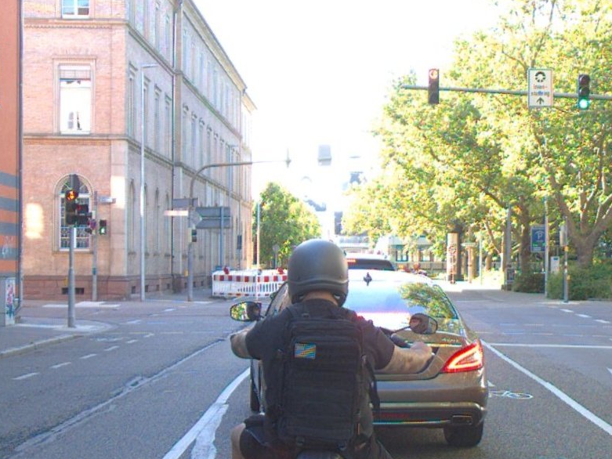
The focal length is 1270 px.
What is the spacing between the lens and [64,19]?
49.1m

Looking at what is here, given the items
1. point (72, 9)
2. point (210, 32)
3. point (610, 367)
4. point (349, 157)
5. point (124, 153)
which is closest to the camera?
point (610, 367)

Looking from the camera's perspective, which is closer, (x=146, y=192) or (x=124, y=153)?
(x=124, y=153)

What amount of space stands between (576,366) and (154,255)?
125 feet

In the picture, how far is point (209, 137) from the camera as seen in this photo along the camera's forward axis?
2898 inches

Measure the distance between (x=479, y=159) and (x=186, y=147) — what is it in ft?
54.7

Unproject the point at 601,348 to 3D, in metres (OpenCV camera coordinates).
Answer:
(5.60, 2.15, 23.70)

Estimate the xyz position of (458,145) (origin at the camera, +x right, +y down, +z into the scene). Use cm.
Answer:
(844, -441, 6954)

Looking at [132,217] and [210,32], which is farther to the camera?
[210,32]

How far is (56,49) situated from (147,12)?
650 cm

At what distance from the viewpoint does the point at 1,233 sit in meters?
30.1

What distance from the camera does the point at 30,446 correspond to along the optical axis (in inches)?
438

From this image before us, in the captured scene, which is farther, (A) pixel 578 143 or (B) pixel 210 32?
(B) pixel 210 32

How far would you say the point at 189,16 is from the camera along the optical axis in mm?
64098

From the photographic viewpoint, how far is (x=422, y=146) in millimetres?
76296

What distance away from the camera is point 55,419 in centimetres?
1297

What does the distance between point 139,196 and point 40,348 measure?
28.0 meters

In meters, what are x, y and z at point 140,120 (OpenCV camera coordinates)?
(-6.69, -4.22, 52.01)

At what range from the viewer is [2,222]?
99.2 ft

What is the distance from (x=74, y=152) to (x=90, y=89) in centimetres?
240

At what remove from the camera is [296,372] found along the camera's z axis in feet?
15.9

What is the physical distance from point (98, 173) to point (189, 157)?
52.4 ft

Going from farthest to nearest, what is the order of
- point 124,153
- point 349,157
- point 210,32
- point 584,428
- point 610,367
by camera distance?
1. point 210,32
2. point 349,157
3. point 124,153
4. point 610,367
5. point 584,428
